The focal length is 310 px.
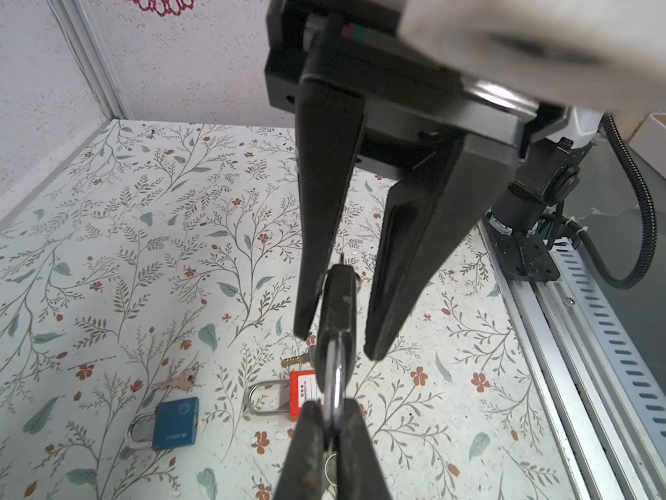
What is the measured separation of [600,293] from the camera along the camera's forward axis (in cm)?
41.2

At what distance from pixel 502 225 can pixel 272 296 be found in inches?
13.38

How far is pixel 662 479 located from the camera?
28.9 centimetres

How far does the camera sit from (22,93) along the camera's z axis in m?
0.512

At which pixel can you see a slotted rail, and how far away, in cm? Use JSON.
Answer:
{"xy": [611, 347], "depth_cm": 36.4}

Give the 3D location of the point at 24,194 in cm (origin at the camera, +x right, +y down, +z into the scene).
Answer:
(-50.1, -8.6, 50.1)

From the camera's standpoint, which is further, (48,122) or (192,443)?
(48,122)

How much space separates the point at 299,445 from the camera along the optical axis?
0.239ft

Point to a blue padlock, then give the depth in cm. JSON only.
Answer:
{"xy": [174, 423], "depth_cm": 29.2}

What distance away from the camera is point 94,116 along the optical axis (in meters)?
0.666

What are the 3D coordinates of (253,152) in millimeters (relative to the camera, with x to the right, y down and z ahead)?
(-152, -175, 592)

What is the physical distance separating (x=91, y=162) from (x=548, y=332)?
0.754m

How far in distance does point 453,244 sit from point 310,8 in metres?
0.081

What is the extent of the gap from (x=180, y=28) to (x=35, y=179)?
365 mm

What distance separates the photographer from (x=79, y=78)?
24.54 inches

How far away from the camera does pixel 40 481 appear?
273 mm

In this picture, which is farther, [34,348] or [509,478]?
[34,348]

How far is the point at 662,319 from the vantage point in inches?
15.35

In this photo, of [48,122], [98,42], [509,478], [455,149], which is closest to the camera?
[455,149]
